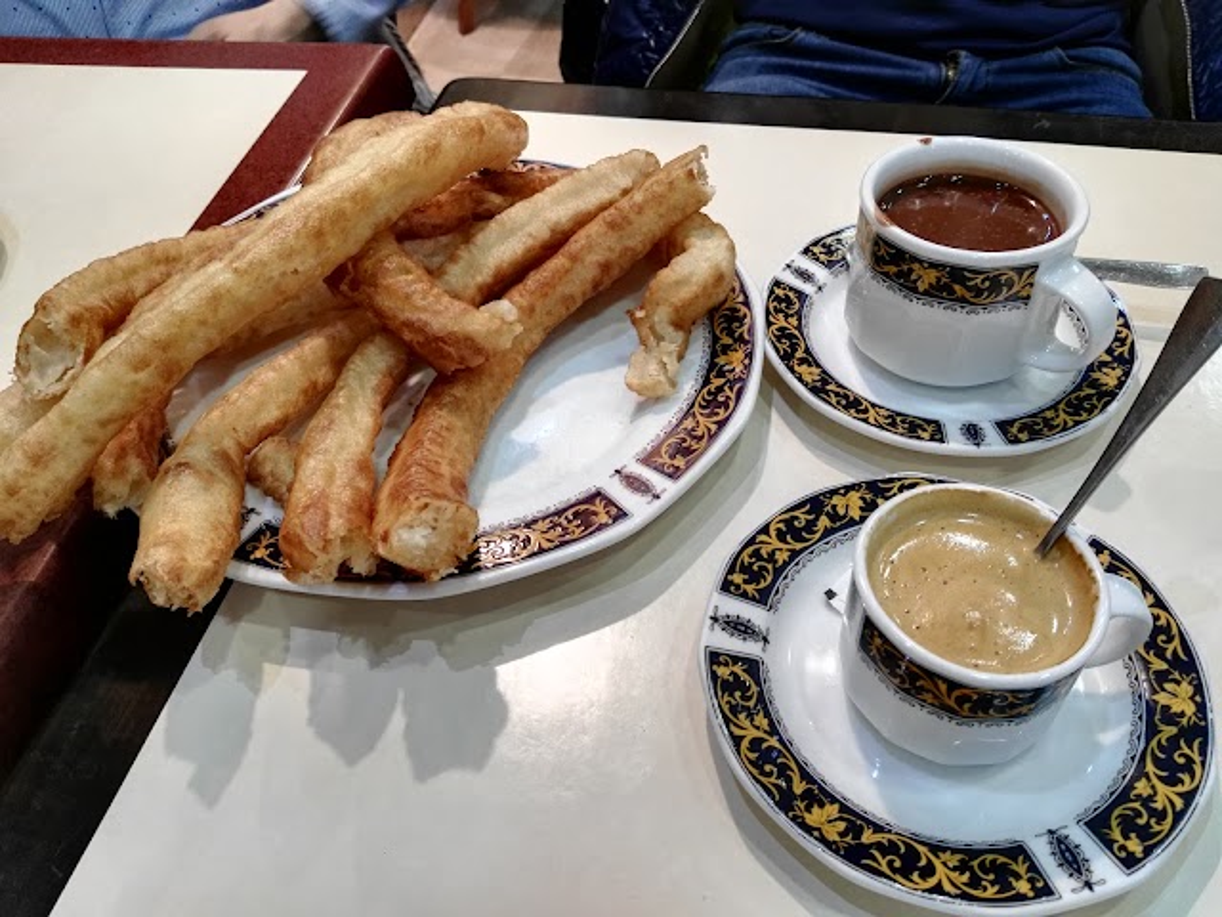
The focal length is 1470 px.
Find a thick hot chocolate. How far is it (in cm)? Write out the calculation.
Location: (970, 213)
Opposite edges: (879, 199), (1060, 226)
Size in pixels = sqrt((1060 - 879)^2 + (226 - 199)^2) = 183 px
True size: about 6.9 cm
Depth = focal length * true size / size in pixels = 1470 * 6.9 / 183 = 55.4 cm
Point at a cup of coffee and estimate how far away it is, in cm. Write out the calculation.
Location: (974, 621)
Opposite edges: (841, 652), (1135, 587)
Size in pixels = sqrt((1135 - 841)^2 + (652 - 587)^2) = 301 px
True size: about 8.9 cm
Depth = focal length * true size / size in pixels = 1470 * 8.9 / 301 = 43.5 cm
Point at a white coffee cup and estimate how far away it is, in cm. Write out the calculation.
Location: (959, 690)
Opposite edges: (844, 667), (1150, 629)
Size in pixels = sqrt((1150 - 844)^2 + (667 - 629)^2) = 308 px
True size: about 9.0 cm
Depth = focal length * true size / size in pixels = 1470 * 9.0 / 308 = 43.0 cm
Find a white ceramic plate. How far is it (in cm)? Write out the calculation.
Location: (554, 444)
Opposite edges: (233, 558), (760, 369)
Size in pixels = sqrt((760 - 233)^2 + (558 - 369)^2) = 560 px
True size: about 20.4 cm
Depth = focal length * true size / size in pixels = 1470 * 20.4 / 560 = 53.5 cm
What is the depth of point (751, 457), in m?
0.560
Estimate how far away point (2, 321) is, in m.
0.628
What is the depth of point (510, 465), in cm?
53.7
